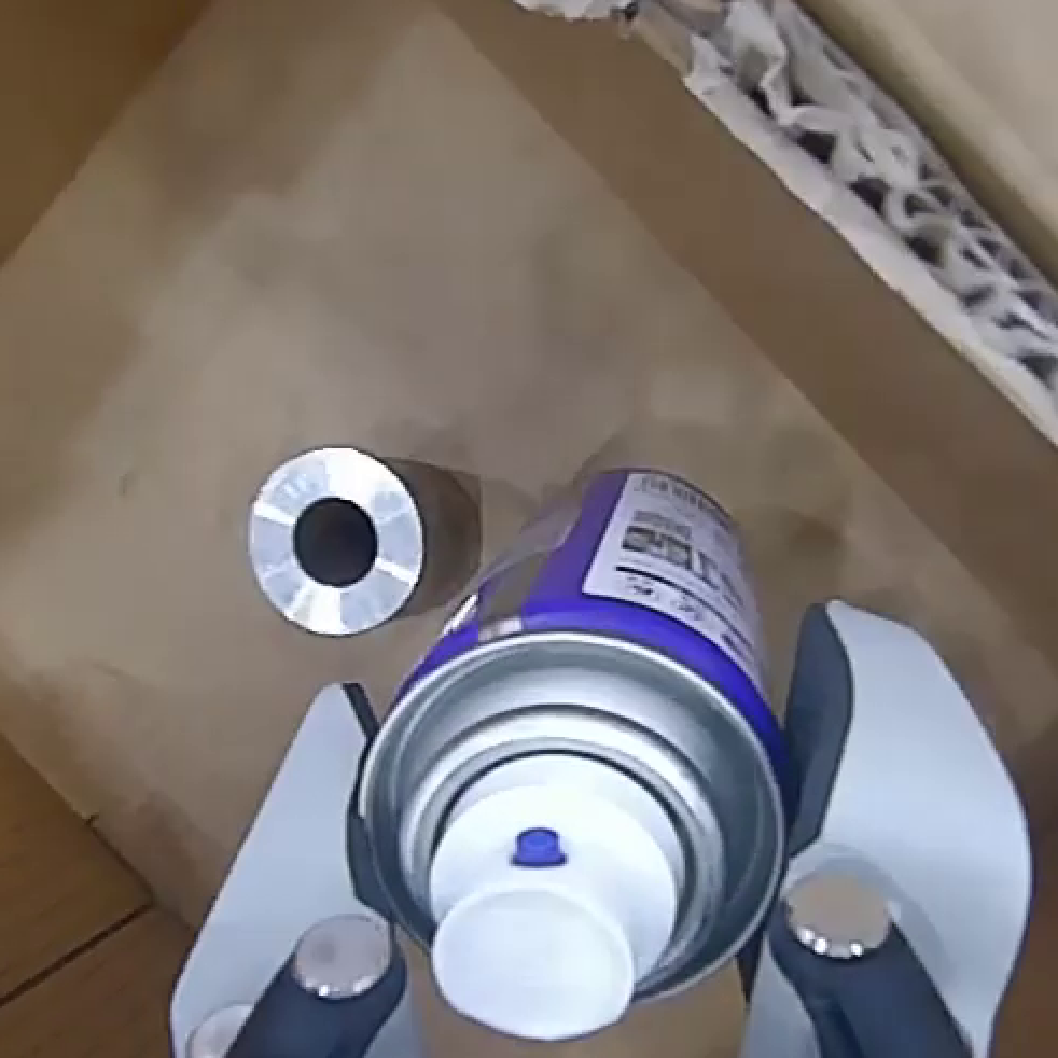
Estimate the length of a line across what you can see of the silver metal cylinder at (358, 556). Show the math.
True size ≈ 3.8 cm
Edge pixels: (340, 637), (380, 458)
Size in pixels = √((380 − 340)² + (637 − 458)²) = 183 px
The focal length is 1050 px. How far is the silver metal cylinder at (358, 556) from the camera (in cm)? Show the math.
Distance from the camera = focal length × true size / size in pixels = 1050 × 3.8 / 183 = 21.8 cm
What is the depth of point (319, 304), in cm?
26.0
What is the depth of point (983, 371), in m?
0.10
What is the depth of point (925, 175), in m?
0.09
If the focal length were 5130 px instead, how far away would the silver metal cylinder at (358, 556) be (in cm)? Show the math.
Distance from the camera = focal length × true size / size in pixels = 5130 × 3.8 / 183 = 106.5 cm
